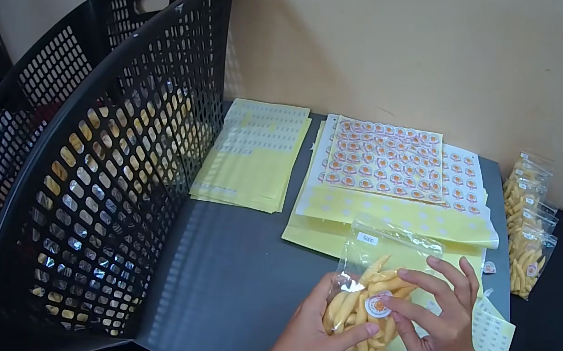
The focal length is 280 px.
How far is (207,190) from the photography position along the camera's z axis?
47.9cm

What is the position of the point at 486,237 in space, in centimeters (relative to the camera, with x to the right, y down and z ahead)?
(31.5, 8.9, 34.7)

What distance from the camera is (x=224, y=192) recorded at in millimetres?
473

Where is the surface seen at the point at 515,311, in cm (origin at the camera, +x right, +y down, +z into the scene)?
(69.6, 40.2, 56.4)

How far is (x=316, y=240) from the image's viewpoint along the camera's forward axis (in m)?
0.406

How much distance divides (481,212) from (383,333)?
327mm

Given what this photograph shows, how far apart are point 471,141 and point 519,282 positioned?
1.013ft

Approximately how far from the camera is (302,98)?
1.789 feet

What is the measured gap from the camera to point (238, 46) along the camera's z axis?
485mm

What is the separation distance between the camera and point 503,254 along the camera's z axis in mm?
369

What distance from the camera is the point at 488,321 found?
306 mm

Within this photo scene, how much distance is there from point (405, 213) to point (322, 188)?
0.139m

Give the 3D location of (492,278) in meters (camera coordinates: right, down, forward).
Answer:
(0.343, 0.165, 0.347)

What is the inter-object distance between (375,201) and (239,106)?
343mm

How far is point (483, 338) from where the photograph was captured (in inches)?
11.57

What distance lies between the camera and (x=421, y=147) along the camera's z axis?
493 mm

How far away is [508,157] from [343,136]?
0.372 metres

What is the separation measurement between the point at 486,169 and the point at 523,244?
176mm

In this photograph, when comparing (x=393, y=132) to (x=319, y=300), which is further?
(x=393, y=132)
